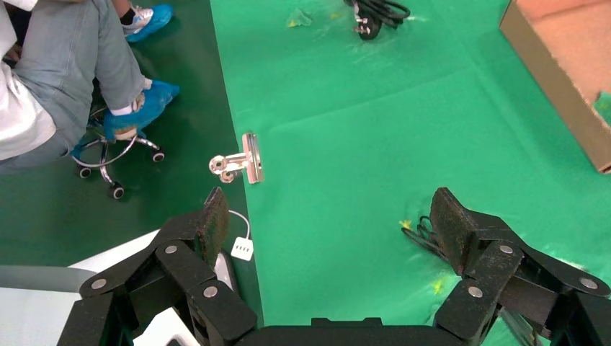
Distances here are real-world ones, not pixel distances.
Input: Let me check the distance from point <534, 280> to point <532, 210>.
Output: ~29.6cm
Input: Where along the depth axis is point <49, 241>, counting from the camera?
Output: ~129.8cm
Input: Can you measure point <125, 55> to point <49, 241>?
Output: ~85.1cm
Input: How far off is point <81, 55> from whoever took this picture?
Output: ~87.5cm
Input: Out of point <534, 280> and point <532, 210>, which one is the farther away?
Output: point <532, 210>
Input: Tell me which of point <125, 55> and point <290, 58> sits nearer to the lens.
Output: point <290, 58>
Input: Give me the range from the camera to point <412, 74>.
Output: ~43.0cm
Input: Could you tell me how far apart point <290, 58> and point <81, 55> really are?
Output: ~75.0cm
